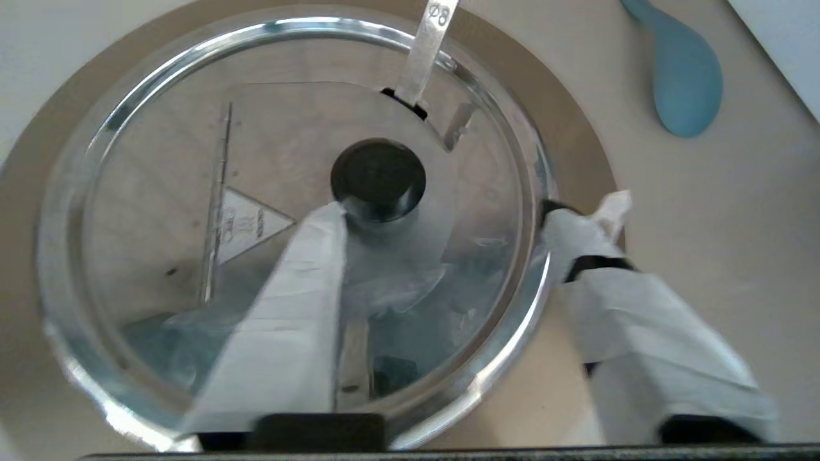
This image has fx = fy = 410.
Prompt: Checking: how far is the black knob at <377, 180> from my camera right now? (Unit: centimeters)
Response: About 19.3 centimeters.

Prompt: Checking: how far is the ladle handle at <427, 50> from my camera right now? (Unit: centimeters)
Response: About 21.6 centimeters.

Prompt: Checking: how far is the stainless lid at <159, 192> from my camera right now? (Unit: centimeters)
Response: About 20.6 centimeters.

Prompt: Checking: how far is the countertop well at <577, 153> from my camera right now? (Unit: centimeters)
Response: About 23.3 centimeters.

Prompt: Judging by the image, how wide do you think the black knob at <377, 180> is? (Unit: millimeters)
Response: About 44 millimeters.

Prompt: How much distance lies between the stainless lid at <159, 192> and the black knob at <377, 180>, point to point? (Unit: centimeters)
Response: About 11.2 centimeters.

